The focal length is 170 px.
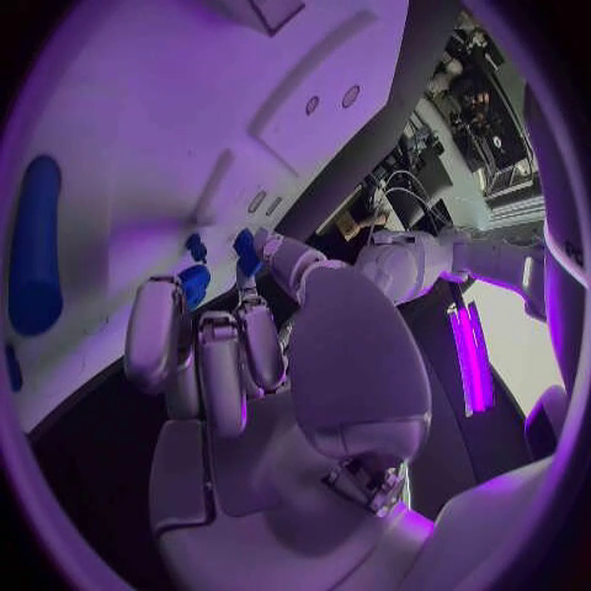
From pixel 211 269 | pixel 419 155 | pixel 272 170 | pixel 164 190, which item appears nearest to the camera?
pixel 164 190

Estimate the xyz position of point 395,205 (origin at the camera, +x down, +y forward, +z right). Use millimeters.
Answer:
(-573, 1091, 830)

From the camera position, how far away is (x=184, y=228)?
0.356 feet

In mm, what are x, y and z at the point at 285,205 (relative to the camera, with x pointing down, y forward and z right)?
(-102, 222, -9)

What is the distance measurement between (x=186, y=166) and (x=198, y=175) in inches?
0.48

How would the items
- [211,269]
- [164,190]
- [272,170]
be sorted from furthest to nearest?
[211,269] > [272,170] > [164,190]

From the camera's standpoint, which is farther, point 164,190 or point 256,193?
point 256,193

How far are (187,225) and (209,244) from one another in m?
0.05

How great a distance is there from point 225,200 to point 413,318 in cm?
297.3

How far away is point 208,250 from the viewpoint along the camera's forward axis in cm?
16.3

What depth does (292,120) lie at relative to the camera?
9.4 cm

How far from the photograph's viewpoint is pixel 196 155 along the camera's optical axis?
0.07 m

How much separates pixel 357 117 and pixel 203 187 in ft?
0.60

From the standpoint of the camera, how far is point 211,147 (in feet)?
0.24

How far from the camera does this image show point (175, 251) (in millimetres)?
119

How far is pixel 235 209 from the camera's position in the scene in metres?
0.14

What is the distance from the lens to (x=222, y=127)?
71 millimetres

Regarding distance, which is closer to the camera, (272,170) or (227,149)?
(227,149)

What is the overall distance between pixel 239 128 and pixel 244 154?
18 millimetres

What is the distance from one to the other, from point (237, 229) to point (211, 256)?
3.9 centimetres

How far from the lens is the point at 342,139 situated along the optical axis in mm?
170

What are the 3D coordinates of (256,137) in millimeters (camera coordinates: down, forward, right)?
(-85, 91, -23)

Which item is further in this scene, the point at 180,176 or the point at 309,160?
the point at 309,160
